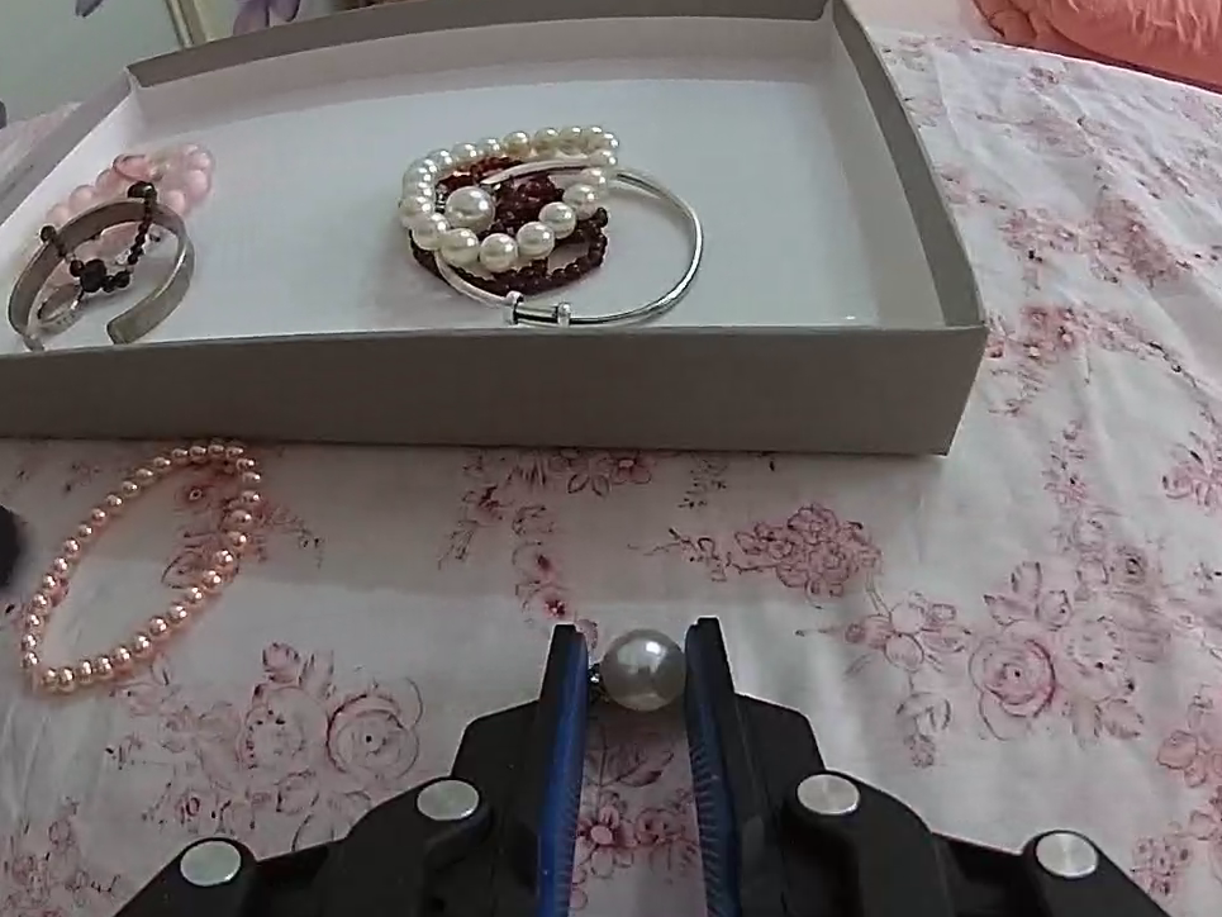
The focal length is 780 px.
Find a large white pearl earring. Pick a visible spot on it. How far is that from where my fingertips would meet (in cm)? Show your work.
Where the fingertips would meet: pixel (643, 668), depth ≈ 12.9 cm
Large white pearl earring: pixel (642, 673), depth ≈ 11.7 cm
Ahead = object depth − fingertip depth = 11.7 − 12.9 = -1.2 cm
Right of the fingertips ≈ 0.0 cm
Down from the fingertips ≈ -0.3 cm
Total distance = √(ahead² + right² + down²) = √((-1.2)² + 0.0² + (-0.3)²) = 1.2 cm
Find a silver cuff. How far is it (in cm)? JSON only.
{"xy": [153, 310], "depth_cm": 19.3}
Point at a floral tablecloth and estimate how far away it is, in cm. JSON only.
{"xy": [1146, 645], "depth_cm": 12.1}
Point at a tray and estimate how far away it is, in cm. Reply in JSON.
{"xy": [412, 398], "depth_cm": 14.6}
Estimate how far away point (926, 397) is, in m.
0.137
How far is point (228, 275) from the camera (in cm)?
20.8
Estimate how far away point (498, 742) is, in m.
0.092
